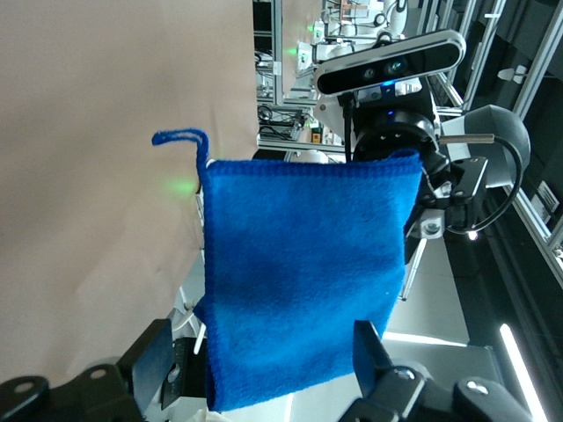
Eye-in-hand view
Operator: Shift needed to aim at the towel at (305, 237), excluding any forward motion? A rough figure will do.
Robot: 0.02 metres to the right and 0.05 metres up in the end effector's frame.
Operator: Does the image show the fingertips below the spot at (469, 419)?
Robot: No.
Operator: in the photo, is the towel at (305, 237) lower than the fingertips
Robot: No.
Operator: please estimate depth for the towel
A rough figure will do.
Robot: 0.18 metres, roughly.
